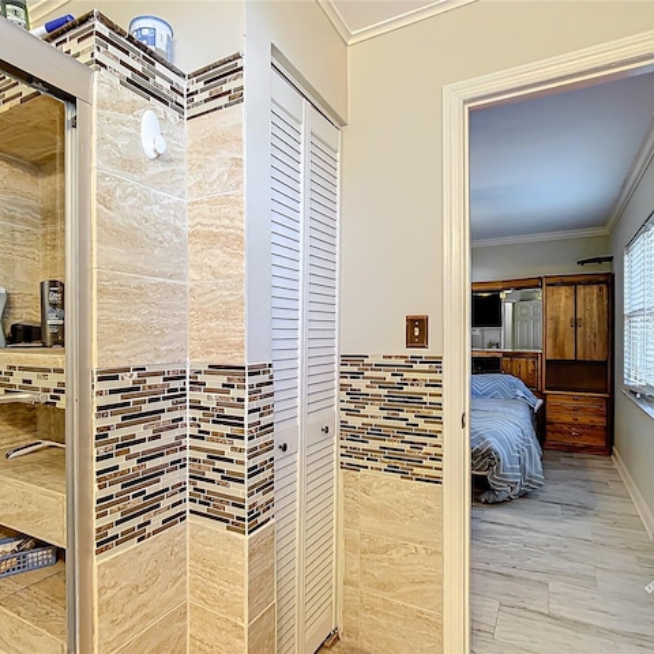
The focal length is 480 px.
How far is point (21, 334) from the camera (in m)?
1.34
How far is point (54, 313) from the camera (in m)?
1.20
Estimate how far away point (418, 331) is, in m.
1.71
